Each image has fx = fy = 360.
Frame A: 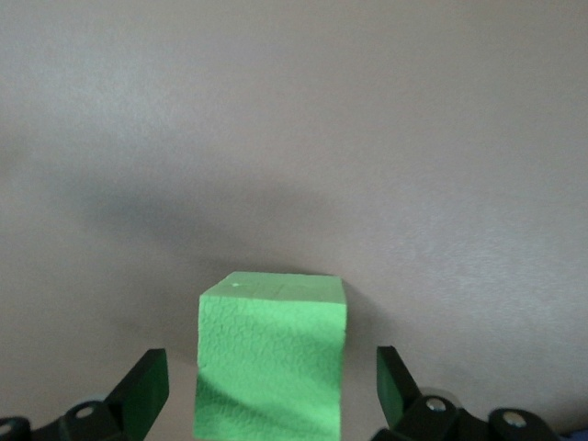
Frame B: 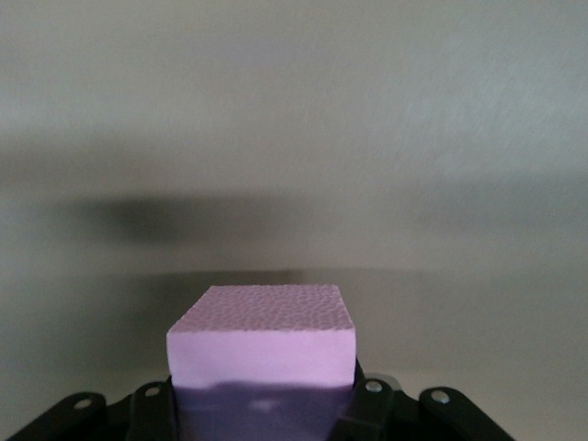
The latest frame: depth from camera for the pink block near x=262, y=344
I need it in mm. About 108 millimeters.
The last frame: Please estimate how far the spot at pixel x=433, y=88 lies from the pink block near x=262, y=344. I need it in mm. About 167 millimeters.
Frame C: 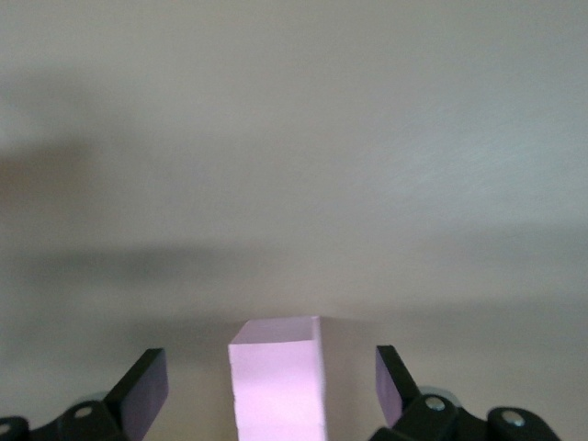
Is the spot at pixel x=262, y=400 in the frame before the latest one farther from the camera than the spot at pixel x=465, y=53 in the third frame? No.
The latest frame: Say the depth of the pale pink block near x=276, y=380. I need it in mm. About 246 millimeters.
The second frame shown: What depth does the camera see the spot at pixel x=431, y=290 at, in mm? About 215 millimeters.
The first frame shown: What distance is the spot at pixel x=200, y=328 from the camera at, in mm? About 140 millimeters.
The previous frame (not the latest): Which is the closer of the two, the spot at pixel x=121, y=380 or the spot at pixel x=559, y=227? The spot at pixel x=559, y=227.
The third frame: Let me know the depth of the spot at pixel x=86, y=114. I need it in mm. About 314 millimeters.
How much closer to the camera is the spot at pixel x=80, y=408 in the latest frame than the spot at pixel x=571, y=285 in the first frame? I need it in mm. 82 millimeters.
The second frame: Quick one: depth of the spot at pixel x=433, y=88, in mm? About 197 millimeters.
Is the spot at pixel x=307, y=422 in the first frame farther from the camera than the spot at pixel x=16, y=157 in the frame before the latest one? No.
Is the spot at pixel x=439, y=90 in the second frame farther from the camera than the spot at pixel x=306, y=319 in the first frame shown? Yes.
